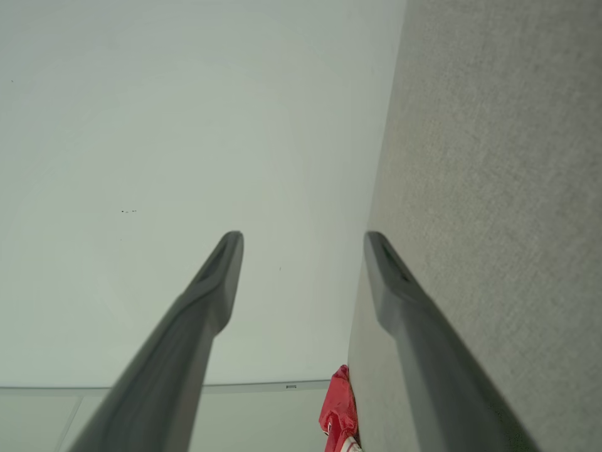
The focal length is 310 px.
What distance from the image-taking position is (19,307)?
880mm

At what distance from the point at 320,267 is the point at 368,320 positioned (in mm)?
368

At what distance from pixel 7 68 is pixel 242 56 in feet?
1.416

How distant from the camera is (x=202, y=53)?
52.5 centimetres

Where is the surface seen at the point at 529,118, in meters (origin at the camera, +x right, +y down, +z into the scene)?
(0.115, -0.054, 0.149)

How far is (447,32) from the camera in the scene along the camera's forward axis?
21.9 centimetres

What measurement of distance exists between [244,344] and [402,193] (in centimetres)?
88.8

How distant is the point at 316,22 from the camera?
50.0cm

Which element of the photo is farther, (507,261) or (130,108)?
(130,108)

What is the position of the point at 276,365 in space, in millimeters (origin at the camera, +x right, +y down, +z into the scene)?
(-88, 507, 1114)

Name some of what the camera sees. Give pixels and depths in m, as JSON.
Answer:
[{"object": "garment", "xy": [340, 415], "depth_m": 0.579}]

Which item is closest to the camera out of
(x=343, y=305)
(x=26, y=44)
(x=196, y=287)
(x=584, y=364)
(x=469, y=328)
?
(x=196, y=287)

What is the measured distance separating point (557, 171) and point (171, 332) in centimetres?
16.8

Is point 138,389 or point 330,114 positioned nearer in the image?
point 138,389

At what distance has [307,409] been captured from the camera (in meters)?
1.123

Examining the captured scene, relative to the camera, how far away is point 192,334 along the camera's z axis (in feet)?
0.239

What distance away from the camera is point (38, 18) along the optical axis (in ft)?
1.585

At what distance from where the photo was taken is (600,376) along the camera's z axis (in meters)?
0.119
